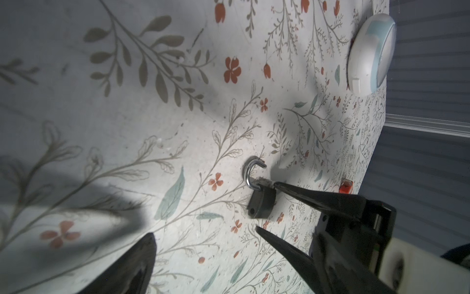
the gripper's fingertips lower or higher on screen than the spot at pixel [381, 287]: higher
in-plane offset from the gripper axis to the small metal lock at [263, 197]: right by 3.0 cm, then down by 2.9 cm
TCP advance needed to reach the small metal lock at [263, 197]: 6.6 cm
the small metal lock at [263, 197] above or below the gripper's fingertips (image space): above
